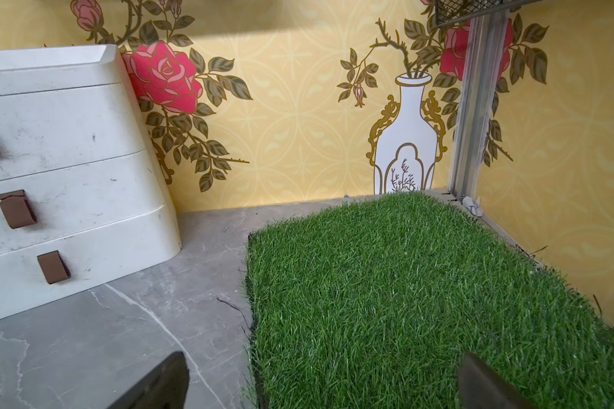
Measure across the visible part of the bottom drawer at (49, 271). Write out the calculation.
Real span ≈ 7.4 cm
Opposite edges: (41, 243), (57, 299)
Apparent span = sqrt((57 - 41)^2 + (299 - 243)^2) = 58 px
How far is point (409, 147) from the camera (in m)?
0.56
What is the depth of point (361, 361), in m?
0.25
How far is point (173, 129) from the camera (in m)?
0.50
